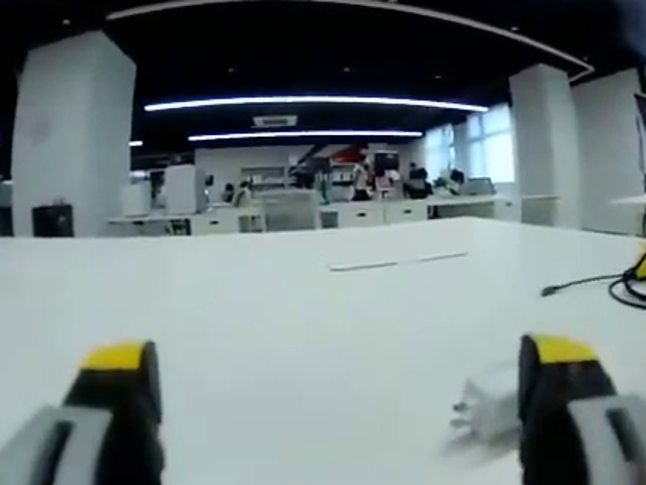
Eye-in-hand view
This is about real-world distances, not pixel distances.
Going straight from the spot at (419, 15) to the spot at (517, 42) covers 1.56 m.
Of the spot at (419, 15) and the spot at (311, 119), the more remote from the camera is the spot at (311, 119).
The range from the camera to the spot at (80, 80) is 2.03 m.
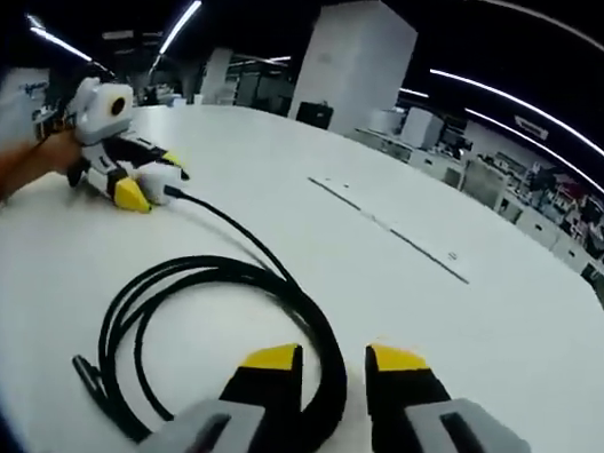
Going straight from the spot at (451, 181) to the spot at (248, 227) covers 2.14 m.
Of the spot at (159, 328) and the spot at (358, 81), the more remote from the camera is the spot at (358, 81).
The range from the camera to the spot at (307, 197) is 0.34 m.
